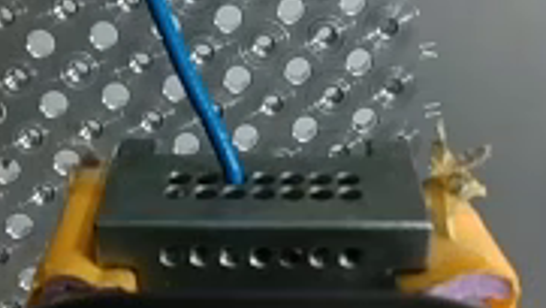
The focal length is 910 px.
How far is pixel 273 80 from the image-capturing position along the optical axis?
0.323 m

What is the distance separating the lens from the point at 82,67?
0.994ft

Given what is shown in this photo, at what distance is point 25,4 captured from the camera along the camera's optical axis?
29.0cm

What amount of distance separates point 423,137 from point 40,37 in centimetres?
14.0

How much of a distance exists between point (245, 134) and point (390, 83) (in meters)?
0.055

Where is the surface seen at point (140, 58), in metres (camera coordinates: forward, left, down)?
(0.304, 0.045, -0.032)

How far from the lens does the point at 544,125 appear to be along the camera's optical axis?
1.095ft

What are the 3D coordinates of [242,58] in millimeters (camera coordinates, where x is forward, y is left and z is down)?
(319, 11, -33)

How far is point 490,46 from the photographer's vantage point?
0.324 metres

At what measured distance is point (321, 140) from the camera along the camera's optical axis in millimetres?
329

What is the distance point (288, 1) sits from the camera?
312 millimetres

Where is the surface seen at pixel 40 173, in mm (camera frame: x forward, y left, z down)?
(308, 79, 7)

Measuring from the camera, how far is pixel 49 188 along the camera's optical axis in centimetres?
31.1

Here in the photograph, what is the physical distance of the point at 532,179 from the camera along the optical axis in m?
0.341

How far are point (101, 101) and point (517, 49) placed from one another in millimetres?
147
